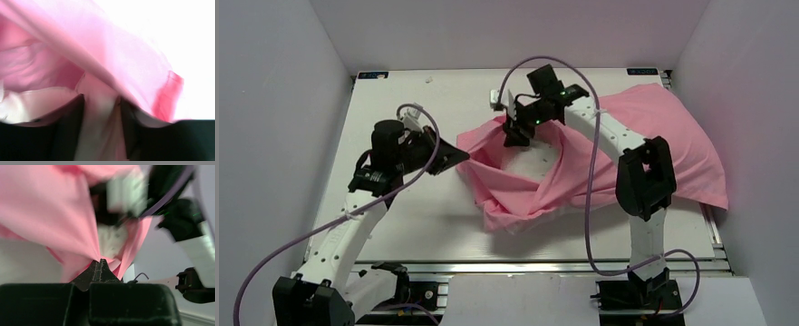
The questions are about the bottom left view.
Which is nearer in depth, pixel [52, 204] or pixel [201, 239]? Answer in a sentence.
Between pixel [52, 204] and pixel [201, 239], the one more in the foreground is pixel [52, 204].
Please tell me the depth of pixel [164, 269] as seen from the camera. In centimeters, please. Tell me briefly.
The scene depth at pixel [164, 269] is 80.1cm.
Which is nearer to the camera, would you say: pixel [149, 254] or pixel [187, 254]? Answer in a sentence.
When pixel [149, 254] and pixel [187, 254] are compared by distance to the camera, the closer is pixel [187, 254].
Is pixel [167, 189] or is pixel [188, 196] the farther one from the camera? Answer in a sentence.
Given pixel [167, 189] and pixel [188, 196], the farther one from the lens is pixel [188, 196].
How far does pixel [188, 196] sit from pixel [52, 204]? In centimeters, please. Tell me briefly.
The 3D distance between pixel [52, 204] and pixel [188, 196] comes to 72.1cm.
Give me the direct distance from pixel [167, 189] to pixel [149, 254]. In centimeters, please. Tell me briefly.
A string stretched from pixel [167, 189] to pixel [149, 254] would measure 65.3cm.
